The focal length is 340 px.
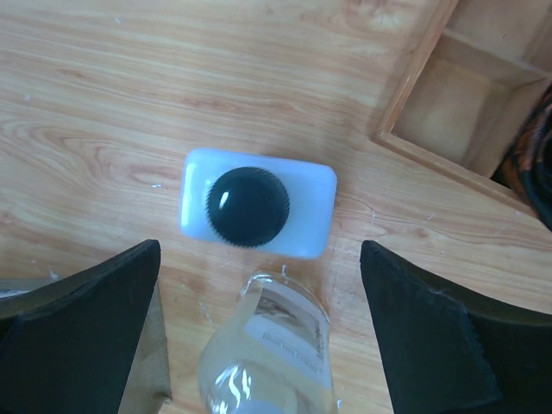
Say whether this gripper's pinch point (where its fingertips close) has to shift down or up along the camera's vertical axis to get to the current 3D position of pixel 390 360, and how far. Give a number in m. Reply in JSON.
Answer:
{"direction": "down", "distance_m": 0.033}

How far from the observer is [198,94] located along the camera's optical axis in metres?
0.32

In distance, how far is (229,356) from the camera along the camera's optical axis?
0.19m

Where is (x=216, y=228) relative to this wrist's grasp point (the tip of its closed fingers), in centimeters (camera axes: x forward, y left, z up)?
(-0.3, 1.8, 0.9)

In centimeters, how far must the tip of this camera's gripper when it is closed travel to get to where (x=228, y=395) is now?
8.7

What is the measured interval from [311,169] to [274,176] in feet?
0.06

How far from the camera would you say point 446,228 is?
0.30 meters

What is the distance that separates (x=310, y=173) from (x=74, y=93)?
0.30 meters

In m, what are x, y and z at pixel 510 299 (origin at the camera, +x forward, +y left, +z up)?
(0.303, -0.216, -0.087)

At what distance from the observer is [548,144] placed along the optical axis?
0.22 meters

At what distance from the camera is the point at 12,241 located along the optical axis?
14.42 inches

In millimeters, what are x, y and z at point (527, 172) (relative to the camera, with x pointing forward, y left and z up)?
(218, -166, 21)

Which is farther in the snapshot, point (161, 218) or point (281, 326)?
point (161, 218)

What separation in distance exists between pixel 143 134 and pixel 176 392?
0.907 feet

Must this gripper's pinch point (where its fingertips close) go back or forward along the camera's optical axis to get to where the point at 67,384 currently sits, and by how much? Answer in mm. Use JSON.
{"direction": "back", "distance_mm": 65}

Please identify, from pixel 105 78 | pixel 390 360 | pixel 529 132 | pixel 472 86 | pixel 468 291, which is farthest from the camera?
pixel 105 78

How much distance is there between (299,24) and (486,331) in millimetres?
301

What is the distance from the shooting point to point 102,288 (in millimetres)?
101

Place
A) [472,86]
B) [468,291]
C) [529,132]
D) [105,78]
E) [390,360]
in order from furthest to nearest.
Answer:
[105,78], [472,86], [529,132], [390,360], [468,291]

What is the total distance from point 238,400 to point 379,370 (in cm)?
20.6

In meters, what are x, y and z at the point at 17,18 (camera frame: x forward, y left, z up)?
(0.334, 0.257, 0.187)

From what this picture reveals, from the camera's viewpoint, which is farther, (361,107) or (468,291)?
(361,107)

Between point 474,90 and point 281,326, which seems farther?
point 474,90

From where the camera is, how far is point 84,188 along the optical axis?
347 mm

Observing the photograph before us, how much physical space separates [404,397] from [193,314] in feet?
0.92

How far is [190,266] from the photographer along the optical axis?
0.34 meters

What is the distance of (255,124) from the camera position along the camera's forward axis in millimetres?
315
